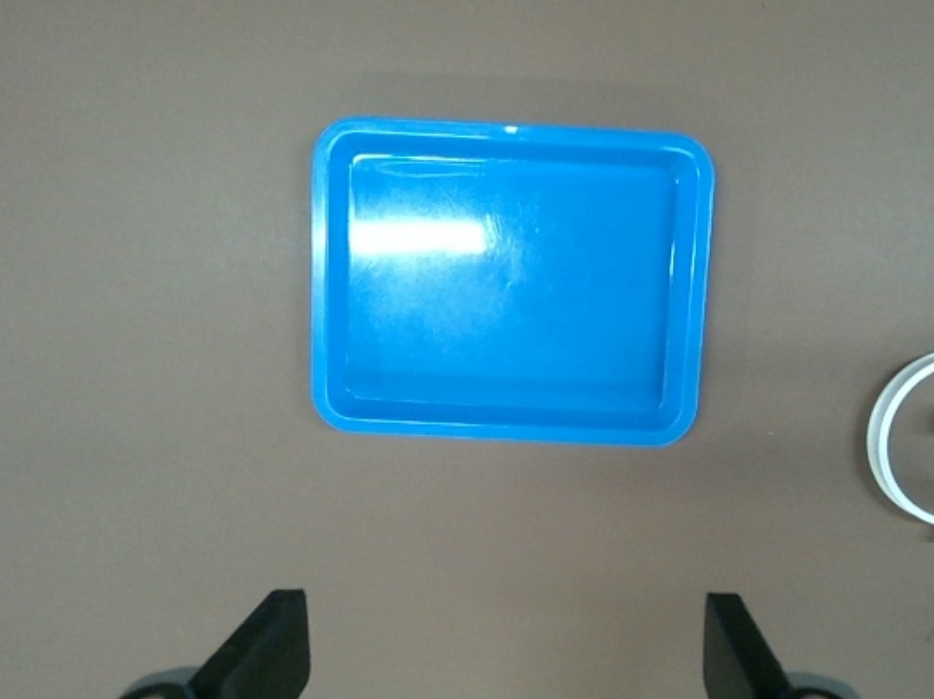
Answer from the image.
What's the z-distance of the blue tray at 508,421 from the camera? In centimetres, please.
59.5
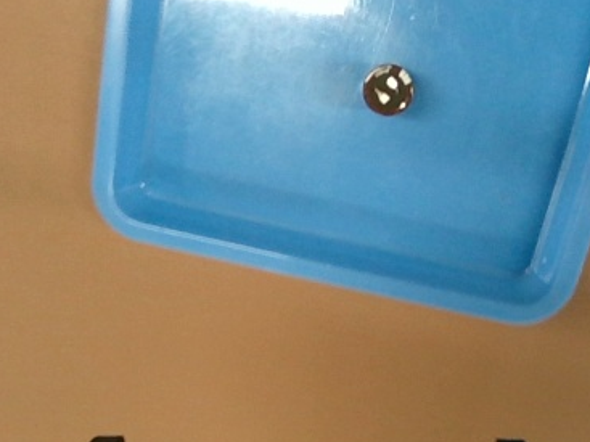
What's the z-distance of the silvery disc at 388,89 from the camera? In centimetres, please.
37.2
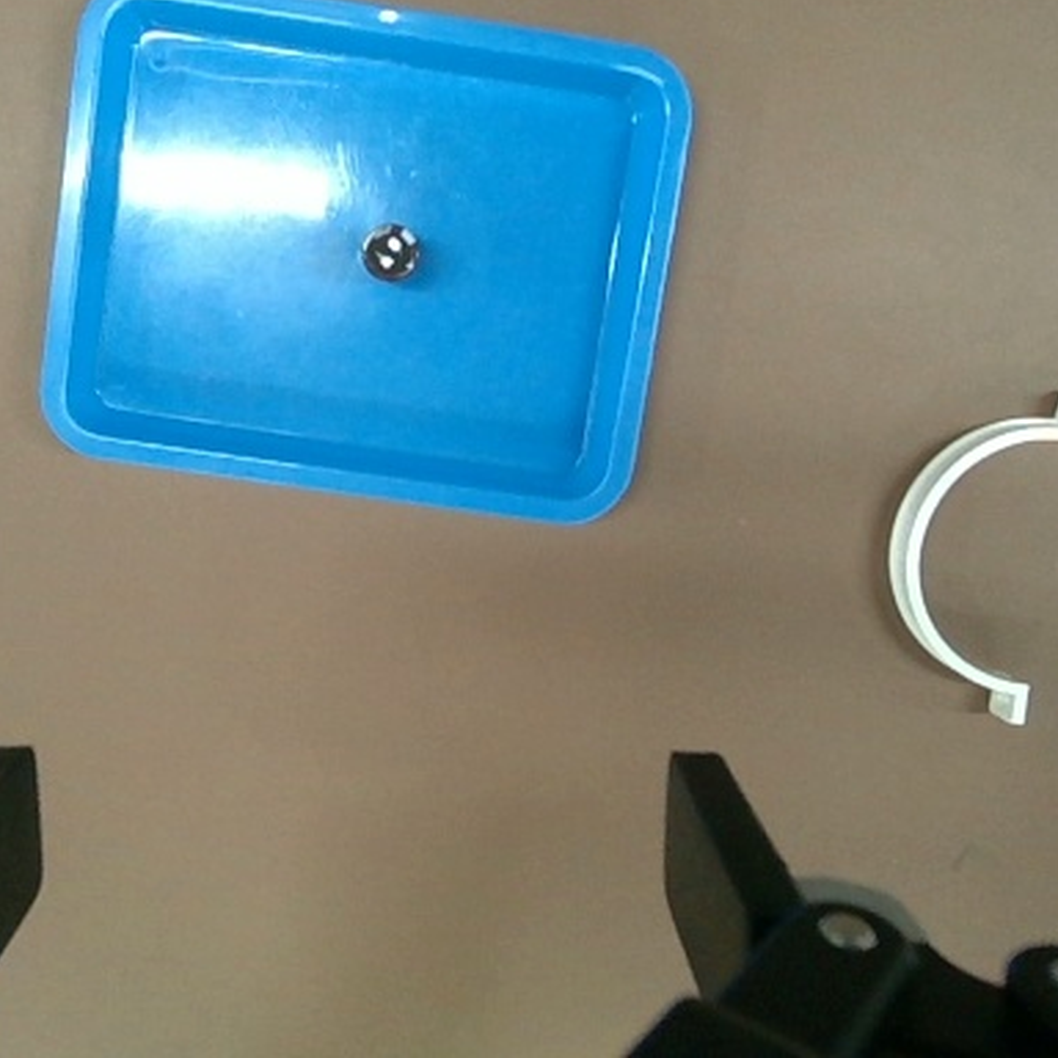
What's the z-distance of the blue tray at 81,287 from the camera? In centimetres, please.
59.5
